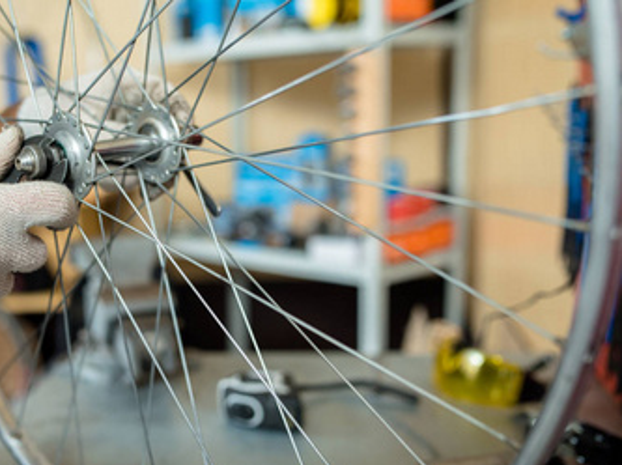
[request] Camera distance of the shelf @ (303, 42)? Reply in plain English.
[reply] I'd estimate 289 cm.
